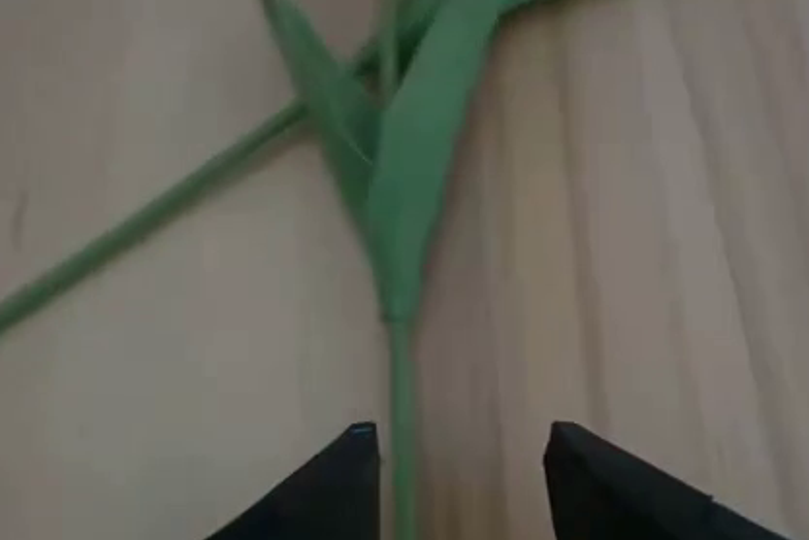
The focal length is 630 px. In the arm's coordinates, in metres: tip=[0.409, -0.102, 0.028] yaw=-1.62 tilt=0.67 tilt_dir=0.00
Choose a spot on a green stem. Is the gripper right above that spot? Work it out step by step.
Green stem: at (402, 436)
Where the gripper would land: (463, 467)
Offset right in the image ~ -0.013 m
Offset up in the image ~ 0.006 m
Image right, in the arm's axes = (cos(yaw), sin(yaw)) = (cos(-1.62), sin(-1.62)) = (-0.049, -0.999)
Image up, in the arm's axes = (-sin(yaw), cos(yaw)) = (0.999, -0.049)
Move = offset right * image right + offset up * image up = -0.013 * (-0.049, -0.999) + 0.006 * (0.999, -0.049) = (0.007, 0.013) m
Goal = tip + move = (0.409, -0.102) + (0.007, 0.013) = (0.416, -0.089) m
Length of the move = sqrt(0.007**2 + 0.013**2) = 0.015 m
Lined up (within 0.02 m)? 0.015 < 0.02, so yes
